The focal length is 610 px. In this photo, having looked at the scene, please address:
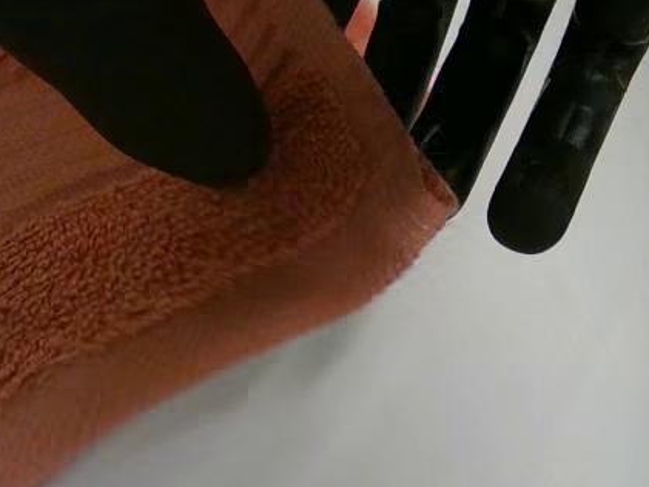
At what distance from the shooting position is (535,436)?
0.289 metres

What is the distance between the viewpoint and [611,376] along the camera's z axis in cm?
34.0

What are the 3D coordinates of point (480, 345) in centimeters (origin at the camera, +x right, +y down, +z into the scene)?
(7.5, 4.9, 29.2)

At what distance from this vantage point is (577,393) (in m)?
0.318

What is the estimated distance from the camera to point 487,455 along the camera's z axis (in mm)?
268

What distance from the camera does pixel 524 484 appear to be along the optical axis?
27.1 centimetres

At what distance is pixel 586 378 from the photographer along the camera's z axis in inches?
12.89

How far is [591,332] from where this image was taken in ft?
1.133

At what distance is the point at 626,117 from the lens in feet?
1.563

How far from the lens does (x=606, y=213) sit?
0.407 m
